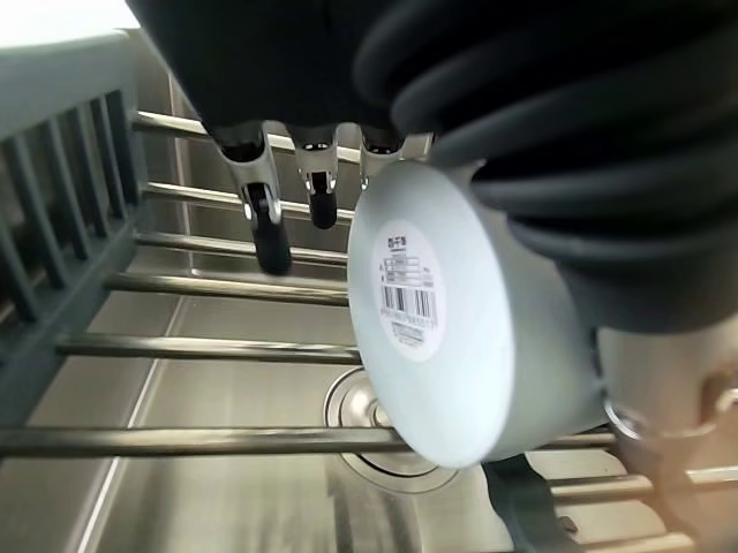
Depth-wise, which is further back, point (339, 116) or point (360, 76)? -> point (339, 116)
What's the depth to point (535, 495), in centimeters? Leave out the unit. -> 8.2
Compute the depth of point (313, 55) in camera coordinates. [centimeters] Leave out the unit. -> 6.6
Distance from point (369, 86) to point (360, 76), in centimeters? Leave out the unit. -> 0.2
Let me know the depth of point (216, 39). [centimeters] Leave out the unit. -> 6.3
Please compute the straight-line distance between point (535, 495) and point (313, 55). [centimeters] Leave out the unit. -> 10.2
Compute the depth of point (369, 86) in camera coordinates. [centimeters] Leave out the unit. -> 6.3
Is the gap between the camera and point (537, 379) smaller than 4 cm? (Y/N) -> N.
